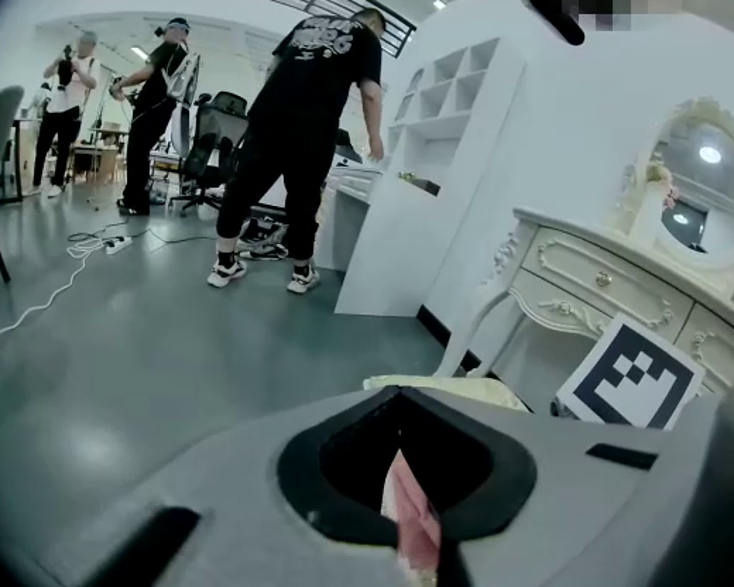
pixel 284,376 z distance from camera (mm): 696
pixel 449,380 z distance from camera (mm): 284
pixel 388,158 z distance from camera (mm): 1584
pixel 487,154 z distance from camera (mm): 944
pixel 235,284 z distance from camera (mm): 1054
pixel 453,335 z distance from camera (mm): 631
